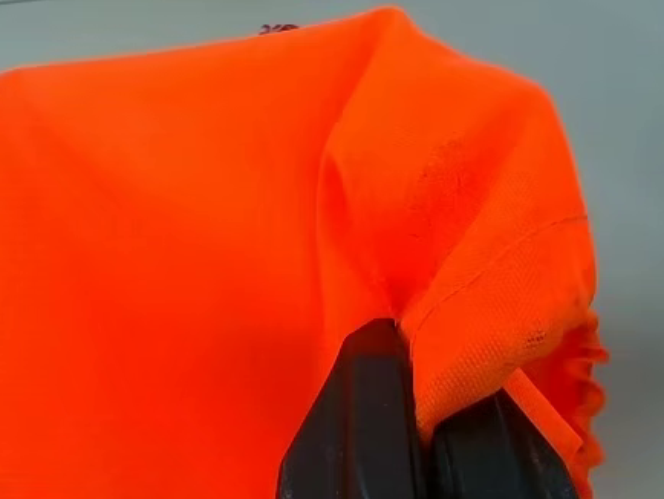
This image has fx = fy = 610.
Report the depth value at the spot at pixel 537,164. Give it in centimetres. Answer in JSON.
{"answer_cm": 8.2}
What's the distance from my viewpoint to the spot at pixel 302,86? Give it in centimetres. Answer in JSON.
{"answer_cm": 13.4}
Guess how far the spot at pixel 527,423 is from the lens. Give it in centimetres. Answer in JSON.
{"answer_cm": 6.4}
